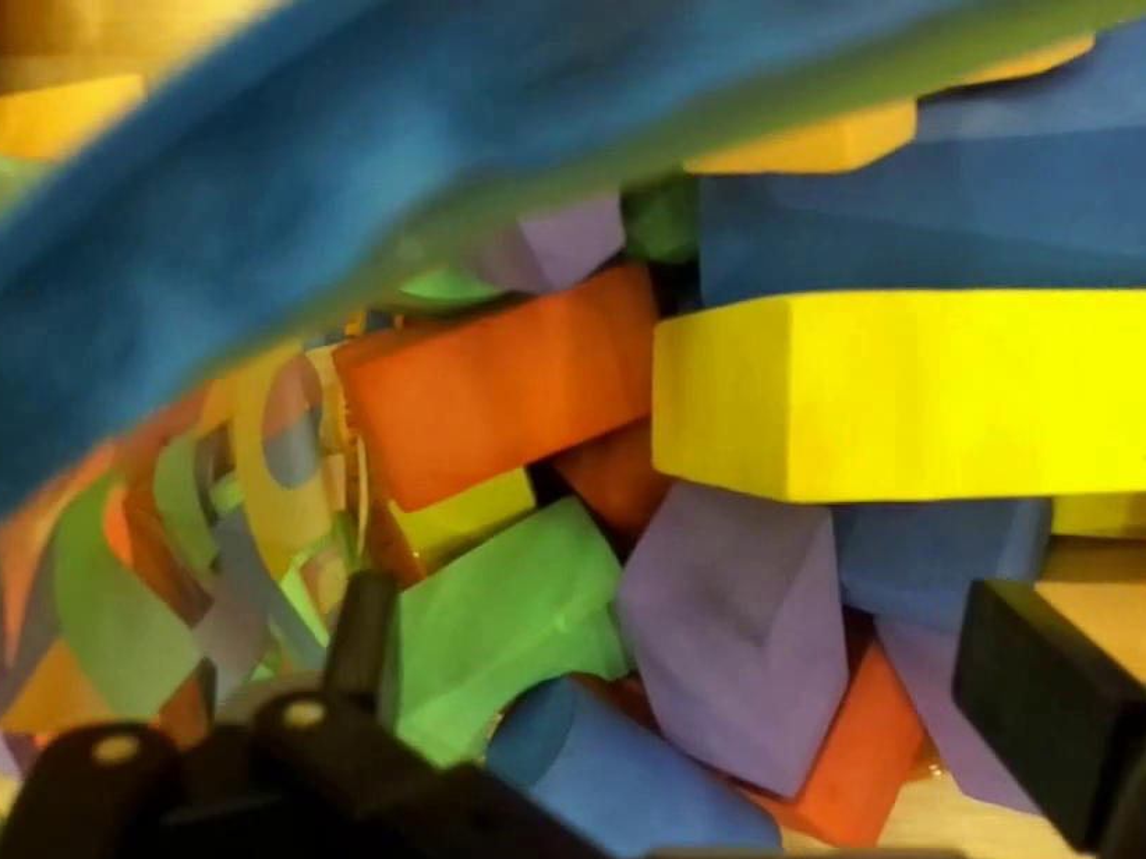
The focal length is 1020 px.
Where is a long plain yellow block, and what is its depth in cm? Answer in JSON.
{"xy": [994, 399], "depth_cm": 18.2}
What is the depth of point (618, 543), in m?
0.27
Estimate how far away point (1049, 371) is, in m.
0.18
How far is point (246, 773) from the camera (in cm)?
11.0
